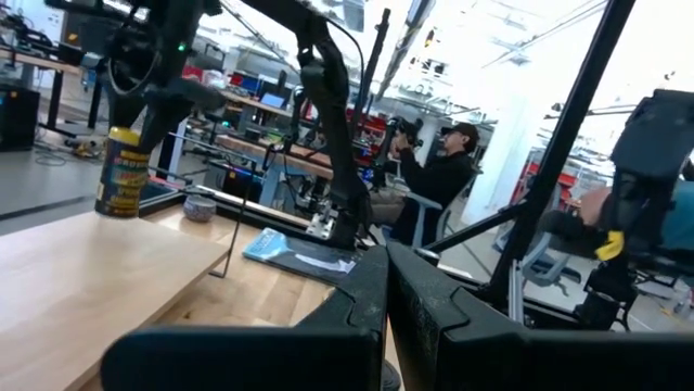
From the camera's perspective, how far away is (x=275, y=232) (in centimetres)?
75.8

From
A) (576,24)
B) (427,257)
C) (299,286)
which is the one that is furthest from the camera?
(576,24)

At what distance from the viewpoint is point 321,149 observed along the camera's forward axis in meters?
2.48

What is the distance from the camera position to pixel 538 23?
12.638ft

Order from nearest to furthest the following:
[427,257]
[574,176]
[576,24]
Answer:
[427,257] < [576,24] < [574,176]

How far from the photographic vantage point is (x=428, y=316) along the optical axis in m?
0.06

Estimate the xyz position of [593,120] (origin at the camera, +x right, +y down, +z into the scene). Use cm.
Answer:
(280.9, -89.9, 400.3)

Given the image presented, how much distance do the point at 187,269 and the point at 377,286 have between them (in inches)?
16.33

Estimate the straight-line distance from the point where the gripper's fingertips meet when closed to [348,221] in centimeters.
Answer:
68.2

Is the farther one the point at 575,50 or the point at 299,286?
the point at 575,50

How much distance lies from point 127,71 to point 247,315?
326 mm

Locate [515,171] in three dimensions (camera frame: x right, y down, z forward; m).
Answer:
(1.930, -0.316, 4.069)

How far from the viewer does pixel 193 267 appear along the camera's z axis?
0.44 m

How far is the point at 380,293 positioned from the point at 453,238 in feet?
2.41

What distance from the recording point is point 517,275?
2.449 ft

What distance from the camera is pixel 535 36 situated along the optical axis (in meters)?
3.98

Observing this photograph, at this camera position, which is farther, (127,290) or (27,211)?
(27,211)

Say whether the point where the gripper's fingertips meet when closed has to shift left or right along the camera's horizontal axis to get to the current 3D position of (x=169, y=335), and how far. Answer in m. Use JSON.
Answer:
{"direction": "left", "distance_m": 0.029}

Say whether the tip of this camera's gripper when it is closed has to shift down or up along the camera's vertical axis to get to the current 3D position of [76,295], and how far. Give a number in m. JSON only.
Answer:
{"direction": "down", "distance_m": 0.072}

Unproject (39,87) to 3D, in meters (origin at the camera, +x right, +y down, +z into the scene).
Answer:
(-3.099, -1.106, 3.474)

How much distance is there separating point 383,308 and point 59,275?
407 mm

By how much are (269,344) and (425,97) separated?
4.83 metres

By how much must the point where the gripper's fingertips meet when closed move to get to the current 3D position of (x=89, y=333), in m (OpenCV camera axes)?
(-0.226, 0.093, 0.179)

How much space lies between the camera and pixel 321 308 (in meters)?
0.07

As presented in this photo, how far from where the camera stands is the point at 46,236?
15.67 inches

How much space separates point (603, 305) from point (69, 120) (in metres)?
4.83

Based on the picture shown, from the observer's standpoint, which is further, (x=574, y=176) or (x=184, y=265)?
(x=574, y=176)
